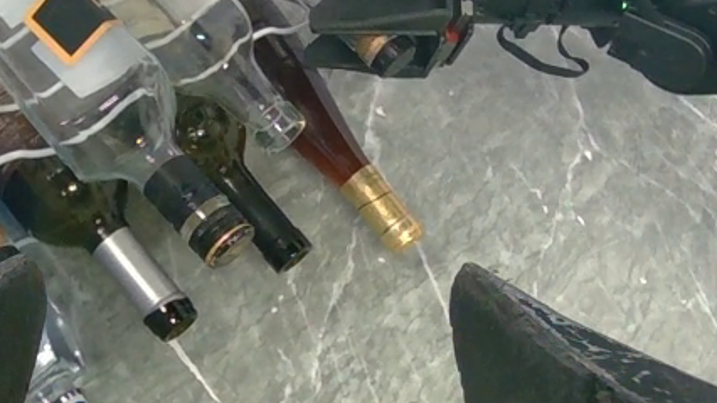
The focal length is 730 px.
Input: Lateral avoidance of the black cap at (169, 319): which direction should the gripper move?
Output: Right
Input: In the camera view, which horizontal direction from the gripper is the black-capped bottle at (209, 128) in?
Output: Left
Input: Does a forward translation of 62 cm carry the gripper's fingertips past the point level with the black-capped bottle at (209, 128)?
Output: Yes
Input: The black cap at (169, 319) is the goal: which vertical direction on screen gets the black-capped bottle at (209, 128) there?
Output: Down
